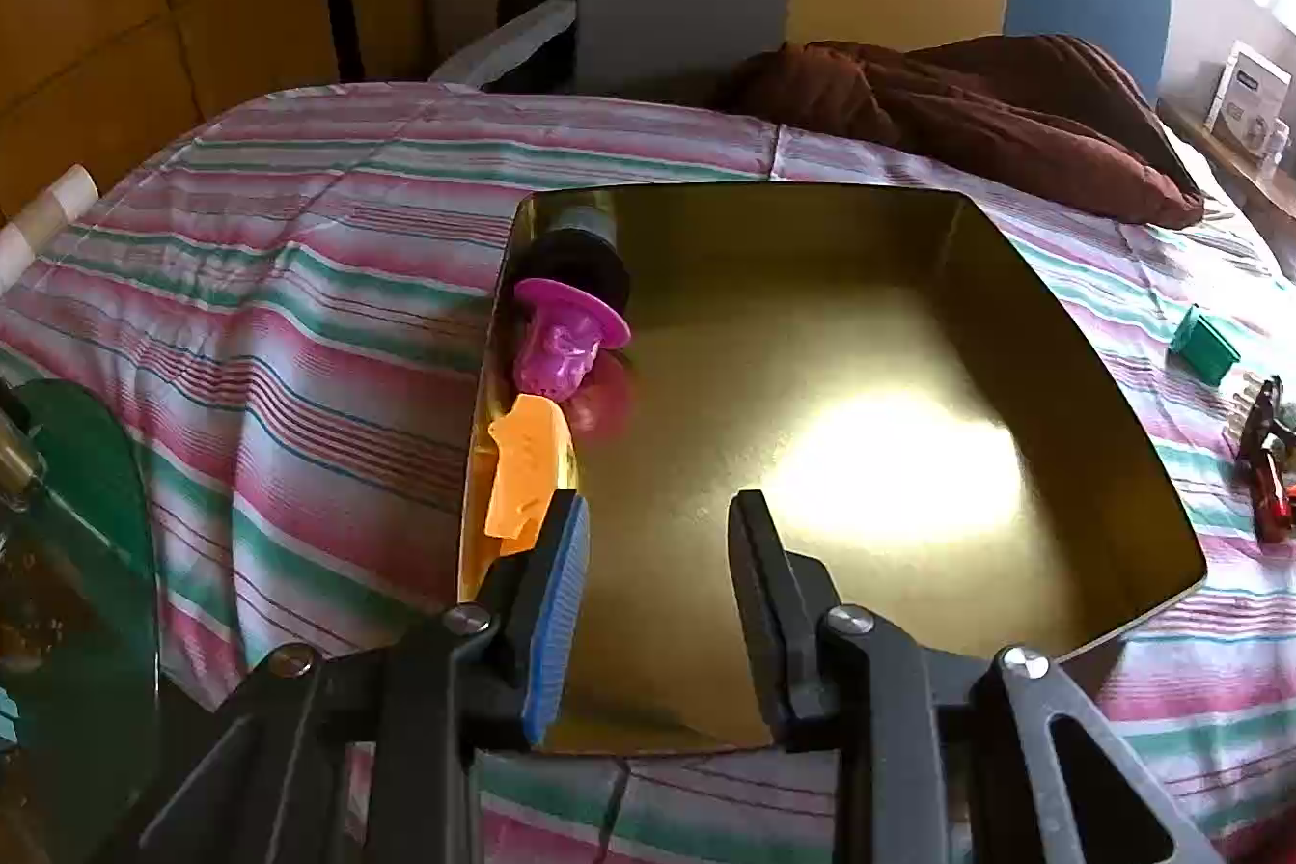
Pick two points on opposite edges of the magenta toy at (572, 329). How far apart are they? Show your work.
Real size ≈ 4.7 cm
Edge pixels: (572, 287), (572, 395)
Apparent size = 395 − 287 = 108 px
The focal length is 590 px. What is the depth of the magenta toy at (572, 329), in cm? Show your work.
Depth = focal length × real size / apparent size = 590 × 4.7 / 108 = 25.7 cm
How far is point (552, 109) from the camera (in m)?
0.53
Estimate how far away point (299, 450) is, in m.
0.25
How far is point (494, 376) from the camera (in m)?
0.23
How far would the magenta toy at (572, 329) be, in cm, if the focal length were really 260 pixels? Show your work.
Depth = focal length × real size / apparent size = 260 × 4.7 / 108 = 11.3 cm
